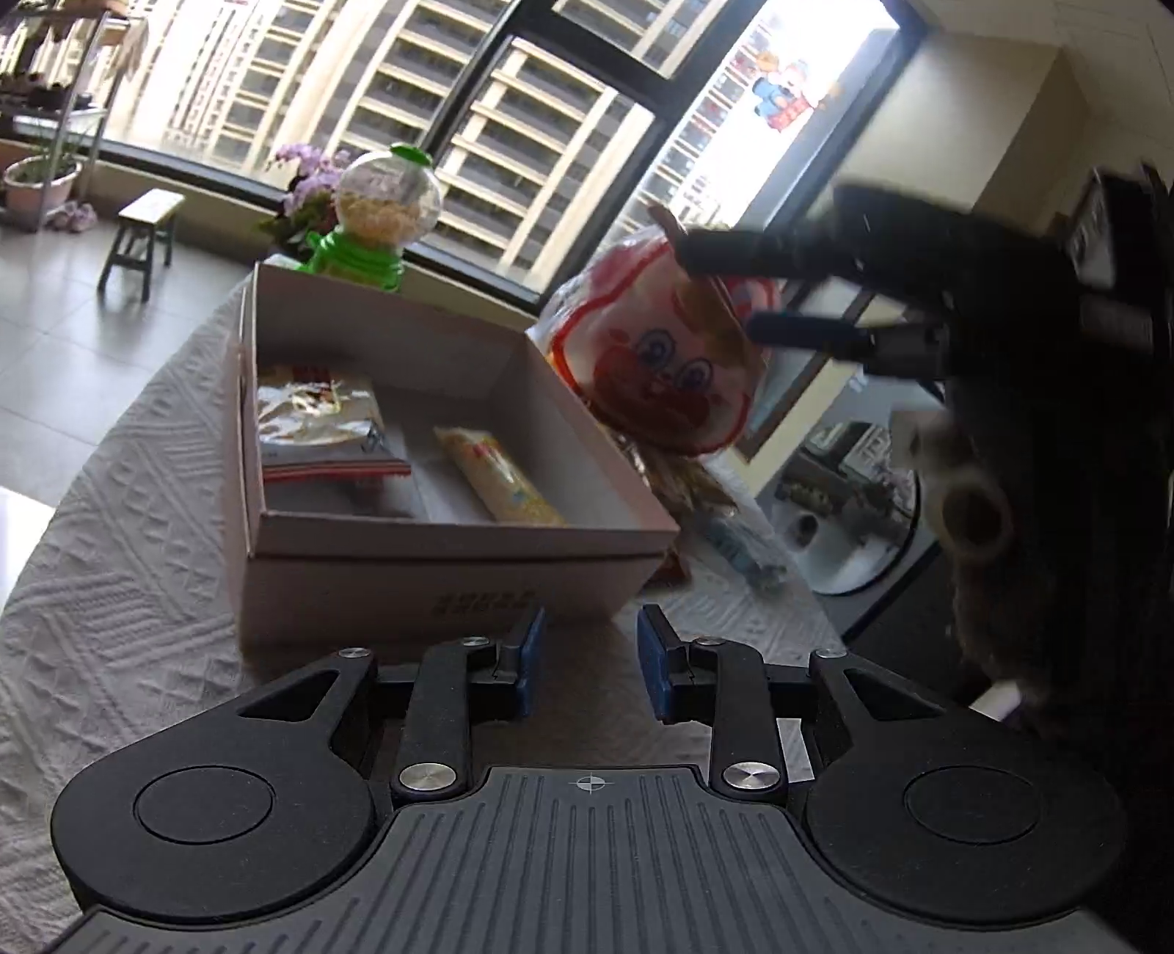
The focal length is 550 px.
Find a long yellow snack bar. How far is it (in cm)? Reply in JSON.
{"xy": [500, 475], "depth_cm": 31.1}
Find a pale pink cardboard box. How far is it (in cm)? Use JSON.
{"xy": [456, 580], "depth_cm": 20.4}
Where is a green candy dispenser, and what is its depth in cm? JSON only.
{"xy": [367, 220], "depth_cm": 35.2}
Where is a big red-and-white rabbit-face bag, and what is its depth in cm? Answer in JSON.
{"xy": [661, 368], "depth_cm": 46.8}
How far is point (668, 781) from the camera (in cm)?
6.1
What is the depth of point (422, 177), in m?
0.35
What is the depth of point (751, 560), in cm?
45.6
